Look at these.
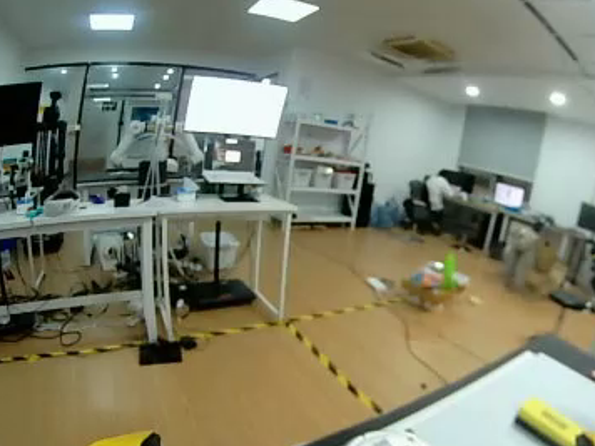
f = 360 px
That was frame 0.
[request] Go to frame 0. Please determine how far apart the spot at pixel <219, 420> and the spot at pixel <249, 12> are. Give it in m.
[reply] 3.86
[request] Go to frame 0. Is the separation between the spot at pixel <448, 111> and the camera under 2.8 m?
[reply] no
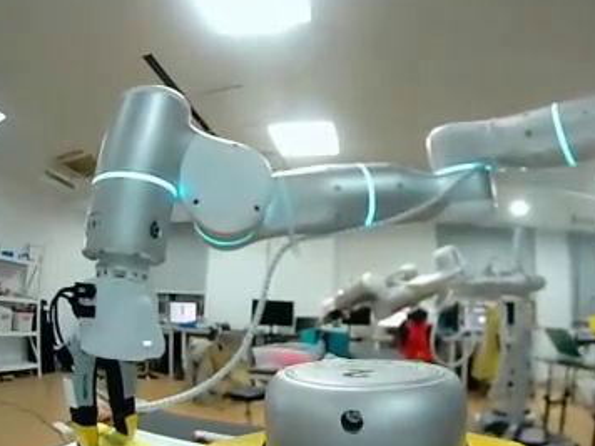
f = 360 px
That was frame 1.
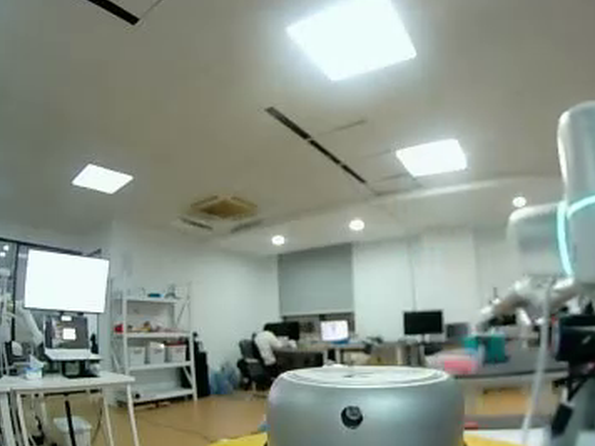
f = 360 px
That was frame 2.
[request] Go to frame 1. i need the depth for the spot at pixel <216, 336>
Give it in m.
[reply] 4.20
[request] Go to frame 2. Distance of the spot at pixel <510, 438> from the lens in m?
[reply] 0.48
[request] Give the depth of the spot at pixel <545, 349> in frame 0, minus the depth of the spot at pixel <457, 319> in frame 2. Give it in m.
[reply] -3.82
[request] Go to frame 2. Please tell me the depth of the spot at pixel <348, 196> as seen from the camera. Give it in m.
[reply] 4.38
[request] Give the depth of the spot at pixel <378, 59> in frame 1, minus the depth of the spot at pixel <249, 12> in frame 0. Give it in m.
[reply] -1.26
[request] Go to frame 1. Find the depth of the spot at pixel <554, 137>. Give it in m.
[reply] 0.40
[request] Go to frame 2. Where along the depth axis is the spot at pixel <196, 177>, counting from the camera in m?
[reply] 3.78
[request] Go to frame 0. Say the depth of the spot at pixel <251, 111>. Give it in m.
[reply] 2.18
